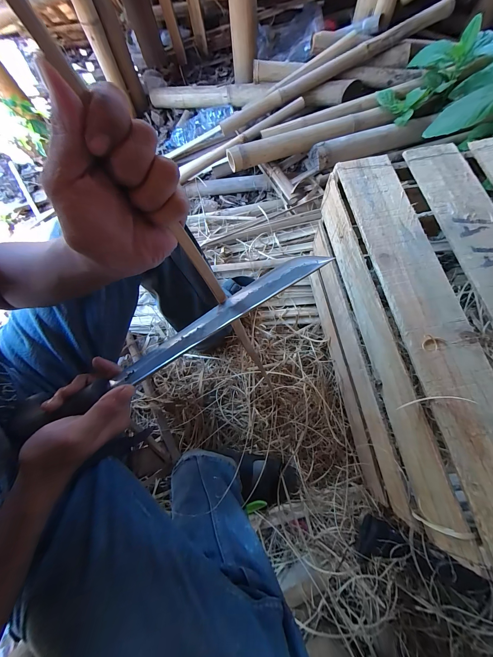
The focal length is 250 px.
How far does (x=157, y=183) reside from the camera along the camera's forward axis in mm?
165

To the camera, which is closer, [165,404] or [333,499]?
[333,499]

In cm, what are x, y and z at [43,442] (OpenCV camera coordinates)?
(-17.4, 9.6, 23.4)

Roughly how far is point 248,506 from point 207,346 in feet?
1.236

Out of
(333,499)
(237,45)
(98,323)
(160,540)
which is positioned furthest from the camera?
(237,45)

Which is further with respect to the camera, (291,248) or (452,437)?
(291,248)

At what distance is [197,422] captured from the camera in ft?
2.283

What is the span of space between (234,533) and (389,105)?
1.209m

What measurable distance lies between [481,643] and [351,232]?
75.4cm

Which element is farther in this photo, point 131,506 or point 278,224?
point 278,224

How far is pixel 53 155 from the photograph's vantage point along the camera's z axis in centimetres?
14.6

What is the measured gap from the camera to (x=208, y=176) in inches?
38.03

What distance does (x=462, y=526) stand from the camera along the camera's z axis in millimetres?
283

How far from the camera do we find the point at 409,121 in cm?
75.6

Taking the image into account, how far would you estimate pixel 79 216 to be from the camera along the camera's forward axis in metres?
0.164

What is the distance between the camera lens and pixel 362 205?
403 millimetres

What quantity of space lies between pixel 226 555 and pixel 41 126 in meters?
1.326

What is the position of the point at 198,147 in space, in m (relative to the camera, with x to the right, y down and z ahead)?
(-0.185, -0.725, 0.974)

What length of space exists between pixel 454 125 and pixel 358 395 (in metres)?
0.791

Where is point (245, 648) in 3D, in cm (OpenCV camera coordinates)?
(0.0, 29.8, 25.9)

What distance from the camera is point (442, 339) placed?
328mm

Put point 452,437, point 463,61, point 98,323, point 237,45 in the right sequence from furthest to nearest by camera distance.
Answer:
point 237,45 → point 463,61 → point 98,323 → point 452,437

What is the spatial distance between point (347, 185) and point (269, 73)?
81.6 centimetres
